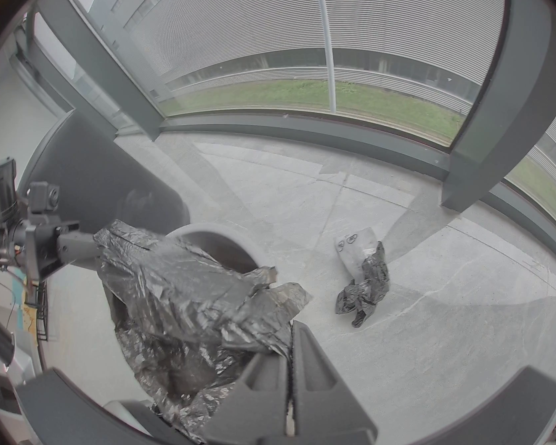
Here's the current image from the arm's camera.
Operator: If you measured from the camera, would the point at (323, 197) or the point at (324, 305) be closer?
Robot: The point at (324, 305).
Operator: What's the depth to the point at (387, 318)? Round it.
Robot: Around 28 cm.
Operator: Now find how far the point at (323, 197) is from the point at (385, 342). Round it.
Robot: Around 36 cm.
Operator: Nearer to camera: the point at (385, 342), or the point at (407, 124)?
Robot: The point at (385, 342).
Operator: Which sits closer to the camera, the point at (428, 347) or the point at (298, 119), in this frame?
Robot: The point at (428, 347).
